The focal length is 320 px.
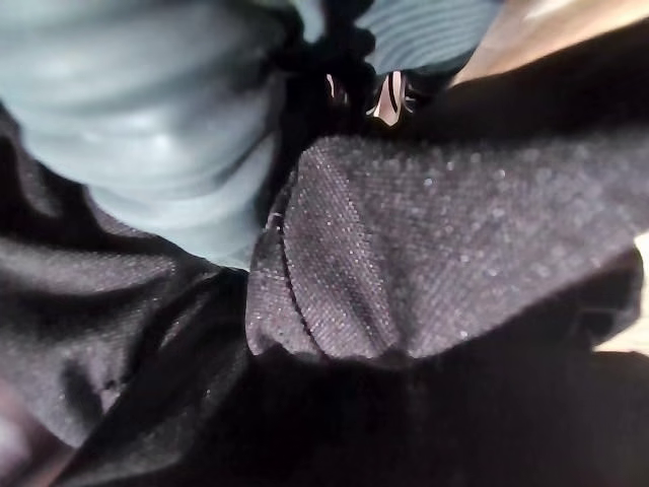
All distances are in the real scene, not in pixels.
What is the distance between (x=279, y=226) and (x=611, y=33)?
74mm

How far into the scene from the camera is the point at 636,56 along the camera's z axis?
0.059 meters

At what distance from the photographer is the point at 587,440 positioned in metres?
0.052

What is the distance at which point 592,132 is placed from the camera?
4.7cm

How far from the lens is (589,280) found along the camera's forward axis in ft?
0.252

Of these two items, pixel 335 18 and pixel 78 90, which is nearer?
pixel 78 90

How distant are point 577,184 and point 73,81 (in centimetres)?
7.2

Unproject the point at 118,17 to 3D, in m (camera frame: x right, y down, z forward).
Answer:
(-0.022, -0.028, 0.037)

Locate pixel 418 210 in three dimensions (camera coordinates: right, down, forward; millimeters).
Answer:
(19, -8, 55)

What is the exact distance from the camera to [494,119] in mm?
63

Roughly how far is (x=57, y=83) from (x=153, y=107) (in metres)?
0.012

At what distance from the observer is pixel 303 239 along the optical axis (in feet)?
0.201

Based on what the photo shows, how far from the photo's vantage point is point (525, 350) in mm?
62

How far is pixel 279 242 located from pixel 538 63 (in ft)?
0.212

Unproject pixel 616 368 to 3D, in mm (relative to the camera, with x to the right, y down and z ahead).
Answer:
(59, 21, 62)

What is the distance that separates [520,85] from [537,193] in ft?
0.094

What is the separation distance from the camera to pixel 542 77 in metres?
0.062

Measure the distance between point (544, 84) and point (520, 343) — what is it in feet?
0.165

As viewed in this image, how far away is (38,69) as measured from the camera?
0.137ft
